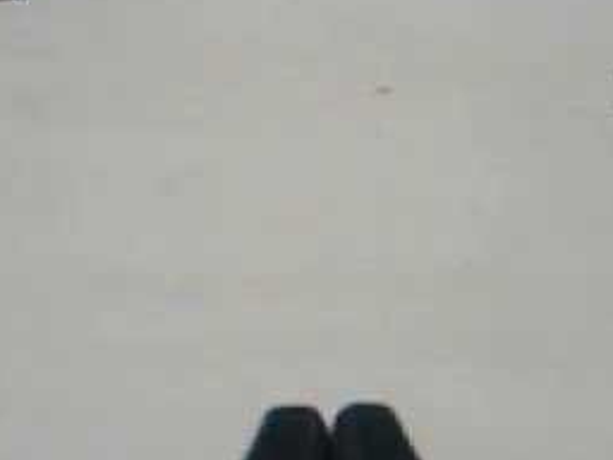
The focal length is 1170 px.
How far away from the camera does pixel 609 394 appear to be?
365mm

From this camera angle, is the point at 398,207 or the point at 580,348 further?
the point at 398,207

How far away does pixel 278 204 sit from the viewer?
1.465 feet

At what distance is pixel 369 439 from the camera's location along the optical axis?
0.107m

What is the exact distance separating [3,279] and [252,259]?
0.087 m

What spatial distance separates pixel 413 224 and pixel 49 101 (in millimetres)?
178

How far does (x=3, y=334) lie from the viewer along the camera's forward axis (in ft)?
1.288

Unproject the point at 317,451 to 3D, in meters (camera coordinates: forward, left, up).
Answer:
(0.104, -0.001, -0.019)

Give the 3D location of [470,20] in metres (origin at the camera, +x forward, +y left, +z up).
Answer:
(0.564, -0.079, 0.101)

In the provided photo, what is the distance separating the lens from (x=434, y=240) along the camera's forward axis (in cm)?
42.7

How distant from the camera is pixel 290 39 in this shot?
0.553m

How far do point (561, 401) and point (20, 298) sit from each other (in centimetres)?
18.4

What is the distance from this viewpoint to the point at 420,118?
0.494 metres

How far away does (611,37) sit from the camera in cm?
54.6

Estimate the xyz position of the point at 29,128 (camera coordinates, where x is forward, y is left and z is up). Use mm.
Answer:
(494, 116, 43)

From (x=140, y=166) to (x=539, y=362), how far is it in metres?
0.182

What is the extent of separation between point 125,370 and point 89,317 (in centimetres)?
3.0

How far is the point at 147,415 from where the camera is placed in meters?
0.362

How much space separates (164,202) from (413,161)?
0.100m
